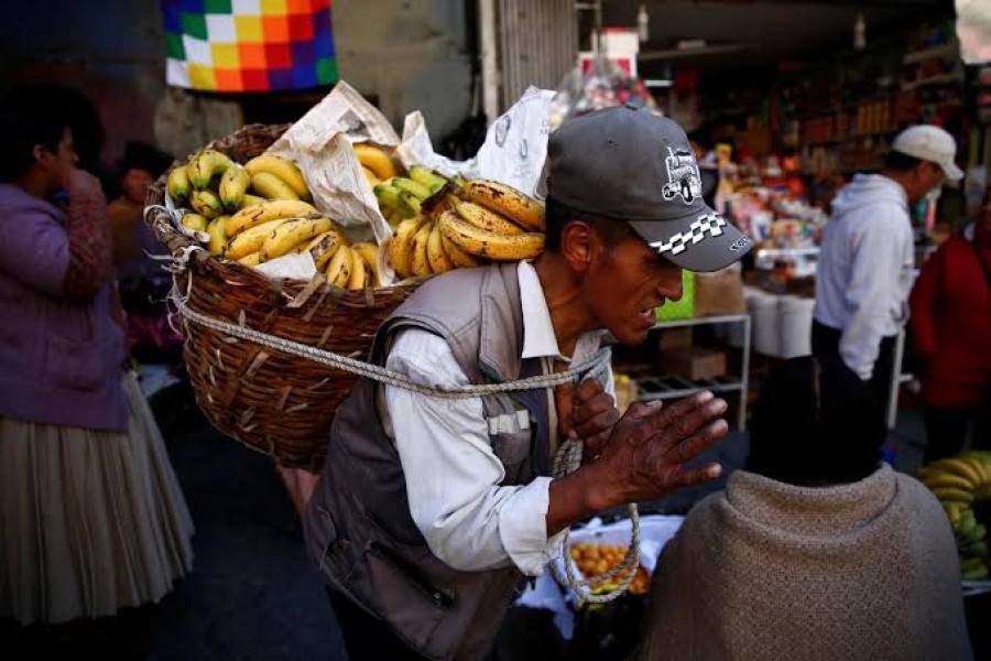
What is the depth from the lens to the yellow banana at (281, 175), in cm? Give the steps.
Edge pixels: (245, 165), (310, 200)
Physical span across the view ≈ 19.4 cm
Apparent span = √((310 − 245)² + (200 − 165)²) = 74 px
Focal length ≈ 680 px
Distance from the camera = focal length × physical span ÷ apparent span = 680 × 19.4 ÷ 74 = 178.3 cm
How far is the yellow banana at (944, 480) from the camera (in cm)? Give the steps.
Edge pixels: (925, 481), (971, 482)
Physical span across the view ≈ 18.5 cm
Apparent span = √((971 − 925)² + (482 − 481)²) = 46 px
Distance from the camera = focal length × physical span ÷ apparent span = 680 × 18.5 ÷ 46 = 273.5 cm
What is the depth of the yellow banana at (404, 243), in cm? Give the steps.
Edge pixels: (417, 216), (400, 278)
Physical span across the view ≈ 14.6 cm
Apparent span = √((417 − 400)² + (278 − 216)²) = 64 px
Distance from the camera = focal length × physical span ÷ apparent span = 680 × 14.6 ÷ 64 = 155.1 cm
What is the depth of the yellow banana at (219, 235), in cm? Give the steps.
Edge pixels: (219, 216), (215, 255)
Physical span across the view ≈ 9.0 cm
Apparent span = √((219 − 215)² + (255 − 216)²) = 39 px
Distance from the camera = focal length × physical span ÷ apparent span = 680 × 9.0 ÷ 39 = 156.9 cm
